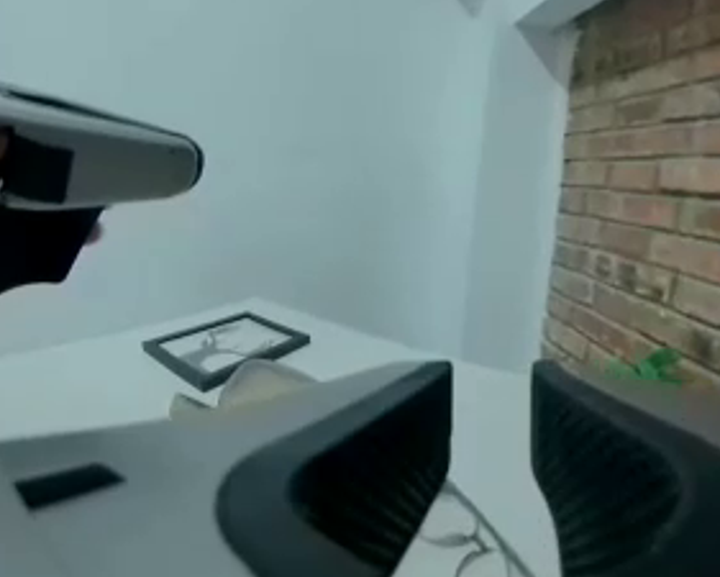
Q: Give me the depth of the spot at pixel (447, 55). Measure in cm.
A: 80.9 centimetres.
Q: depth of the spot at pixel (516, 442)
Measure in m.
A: 0.426 metres.
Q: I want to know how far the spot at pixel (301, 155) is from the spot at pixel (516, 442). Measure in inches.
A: 28.4 inches.
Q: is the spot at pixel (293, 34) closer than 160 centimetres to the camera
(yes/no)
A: Yes.
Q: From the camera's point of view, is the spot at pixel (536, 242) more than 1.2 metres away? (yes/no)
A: No.
